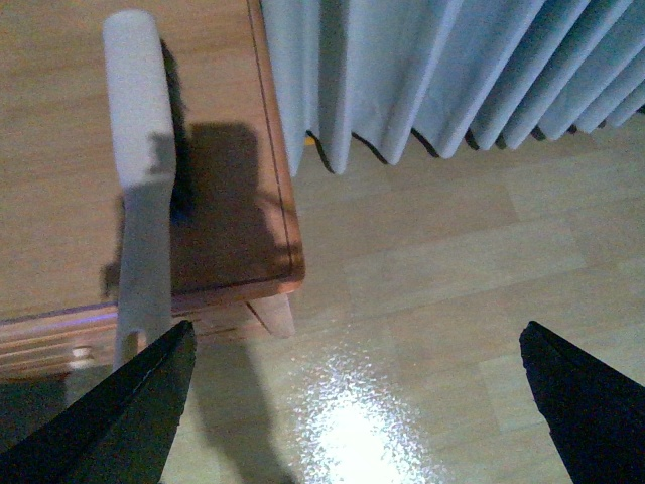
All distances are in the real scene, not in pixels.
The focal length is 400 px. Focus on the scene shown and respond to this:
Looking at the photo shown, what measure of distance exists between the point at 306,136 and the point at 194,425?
647 millimetres

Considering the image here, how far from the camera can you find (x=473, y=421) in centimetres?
74.9

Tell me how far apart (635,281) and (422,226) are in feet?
1.594

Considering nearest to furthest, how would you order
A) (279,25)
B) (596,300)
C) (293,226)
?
(293,226) → (279,25) → (596,300)

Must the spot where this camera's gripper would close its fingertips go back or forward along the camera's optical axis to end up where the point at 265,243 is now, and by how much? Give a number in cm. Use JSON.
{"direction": "forward", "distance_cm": 19.3}

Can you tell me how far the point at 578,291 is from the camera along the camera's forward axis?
85.1 centimetres

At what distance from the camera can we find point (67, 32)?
340mm

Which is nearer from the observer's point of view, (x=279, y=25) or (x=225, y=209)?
(x=225, y=209)

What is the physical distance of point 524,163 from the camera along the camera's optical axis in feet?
3.053

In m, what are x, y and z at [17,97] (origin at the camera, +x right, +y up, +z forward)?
(-0.247, 0.121, 0.322)

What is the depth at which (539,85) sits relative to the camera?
0.729m

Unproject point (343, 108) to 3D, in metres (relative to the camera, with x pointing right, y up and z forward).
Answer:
(0.035, 0.232, 0.674)

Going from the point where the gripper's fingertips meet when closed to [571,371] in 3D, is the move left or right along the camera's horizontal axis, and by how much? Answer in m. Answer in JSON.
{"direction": "right", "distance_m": 0.043}

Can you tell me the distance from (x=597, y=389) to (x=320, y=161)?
86.6cm

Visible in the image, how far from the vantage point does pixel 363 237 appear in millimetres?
862

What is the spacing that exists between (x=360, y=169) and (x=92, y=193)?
0.676 m

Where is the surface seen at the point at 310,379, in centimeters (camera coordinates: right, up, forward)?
(-2.2, -25.5, 76.8)

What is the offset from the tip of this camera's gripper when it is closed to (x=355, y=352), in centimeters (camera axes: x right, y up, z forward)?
(5.6, -18.5, 68.5)

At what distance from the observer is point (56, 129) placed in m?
0.312

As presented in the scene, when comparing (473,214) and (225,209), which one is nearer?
(225,209)

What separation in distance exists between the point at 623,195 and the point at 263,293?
39.65 inches

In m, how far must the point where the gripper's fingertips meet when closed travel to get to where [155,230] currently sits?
0.188

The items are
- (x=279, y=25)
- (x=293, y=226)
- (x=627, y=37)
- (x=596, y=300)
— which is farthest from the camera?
(x=596, y=300)

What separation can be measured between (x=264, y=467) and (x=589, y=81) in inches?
36.40

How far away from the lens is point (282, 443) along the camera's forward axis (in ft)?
2.399

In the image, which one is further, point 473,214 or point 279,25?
point 473,214

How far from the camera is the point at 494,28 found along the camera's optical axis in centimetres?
58.5
